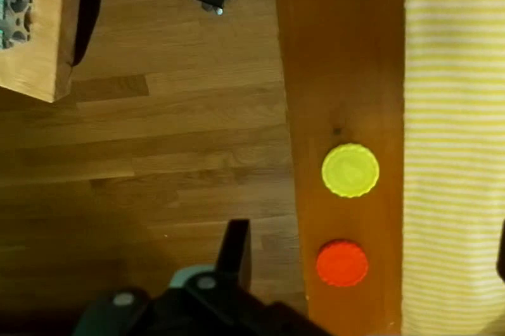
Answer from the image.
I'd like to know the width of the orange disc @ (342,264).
A grasp on the orange disc @ (342,264) requires a jaw opening of about 3.3 cm.
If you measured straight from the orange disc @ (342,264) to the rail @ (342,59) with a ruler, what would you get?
In the real scene, the orange disc @ (342,264) and the rail @ (342,59) are separated by 12.7 cm, point to point.
